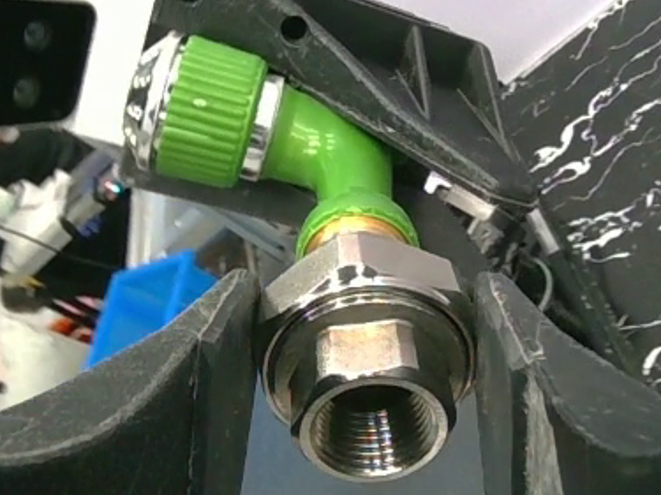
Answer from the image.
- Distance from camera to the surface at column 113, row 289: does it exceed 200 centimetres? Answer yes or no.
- no
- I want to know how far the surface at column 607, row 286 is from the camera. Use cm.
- 61.3 centimetres
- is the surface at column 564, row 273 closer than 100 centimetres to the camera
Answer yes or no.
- yes
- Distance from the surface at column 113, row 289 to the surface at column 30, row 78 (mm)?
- 770 millimetres
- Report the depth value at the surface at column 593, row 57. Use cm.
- 74.0 centimetres
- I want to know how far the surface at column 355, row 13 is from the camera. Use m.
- 0.231 metres
